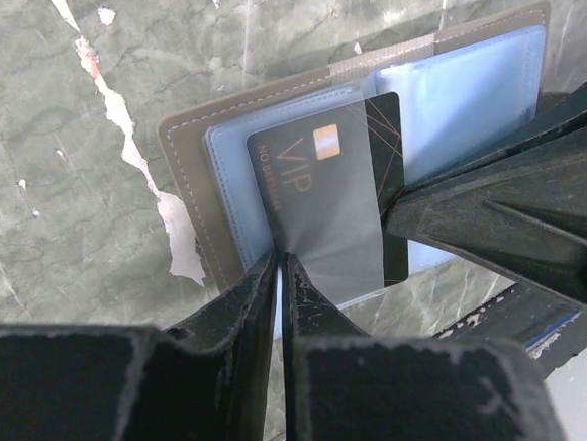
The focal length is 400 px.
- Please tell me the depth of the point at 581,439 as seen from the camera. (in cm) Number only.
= 40.2
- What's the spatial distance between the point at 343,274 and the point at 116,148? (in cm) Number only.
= 9.8
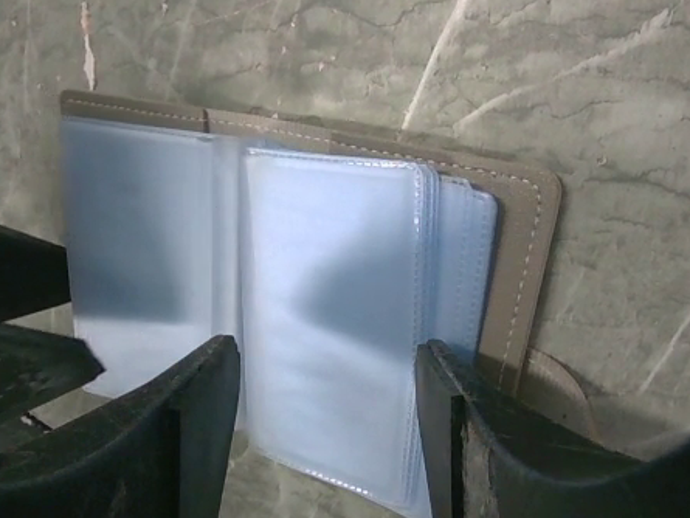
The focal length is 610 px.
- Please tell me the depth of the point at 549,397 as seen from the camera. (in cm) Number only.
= 14.2
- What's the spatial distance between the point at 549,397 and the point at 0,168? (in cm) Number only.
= 23.8
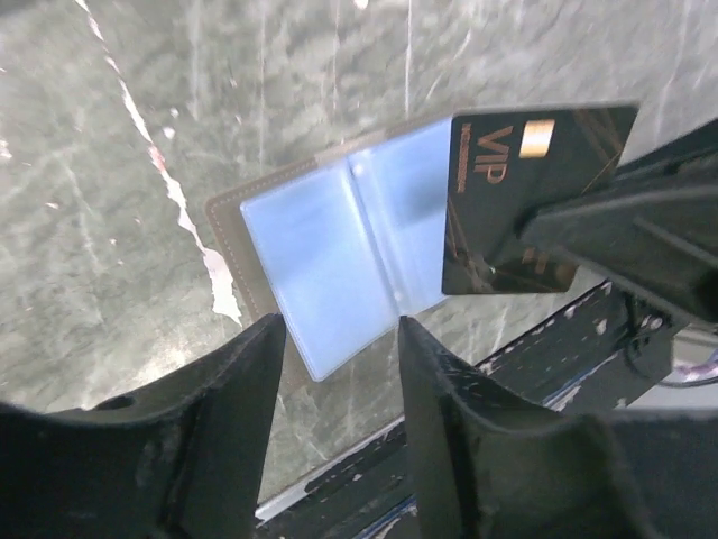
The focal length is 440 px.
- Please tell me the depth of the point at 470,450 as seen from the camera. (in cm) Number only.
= 6.1
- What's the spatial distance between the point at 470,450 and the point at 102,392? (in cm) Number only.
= 19.0
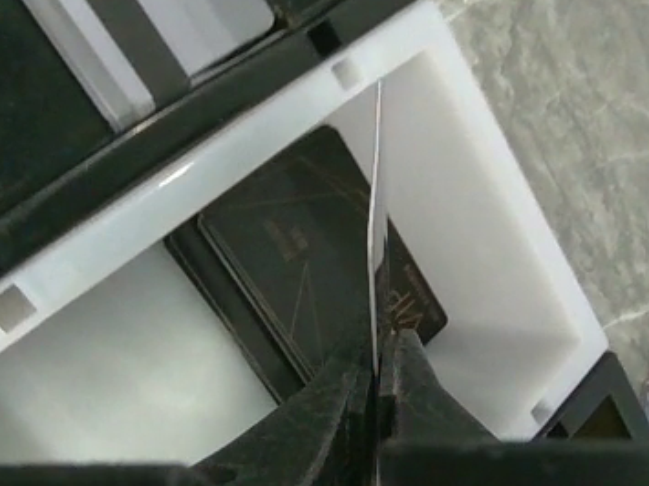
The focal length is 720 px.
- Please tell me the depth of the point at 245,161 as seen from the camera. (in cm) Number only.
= 16.3
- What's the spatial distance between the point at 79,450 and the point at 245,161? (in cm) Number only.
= 11.3
